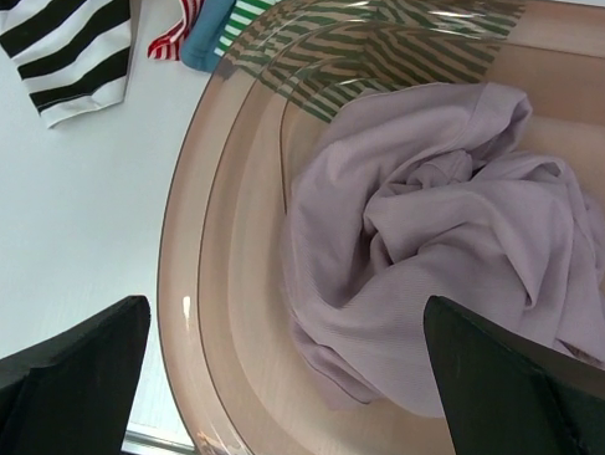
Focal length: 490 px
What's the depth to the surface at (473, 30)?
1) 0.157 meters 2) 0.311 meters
2
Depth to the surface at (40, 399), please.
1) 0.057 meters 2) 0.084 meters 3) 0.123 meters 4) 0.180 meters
2
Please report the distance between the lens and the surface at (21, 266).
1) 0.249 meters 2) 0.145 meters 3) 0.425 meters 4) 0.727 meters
3
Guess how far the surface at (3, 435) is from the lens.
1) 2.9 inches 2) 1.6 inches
1
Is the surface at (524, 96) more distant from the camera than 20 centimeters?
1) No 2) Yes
2
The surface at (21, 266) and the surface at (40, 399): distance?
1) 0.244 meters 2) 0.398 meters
2
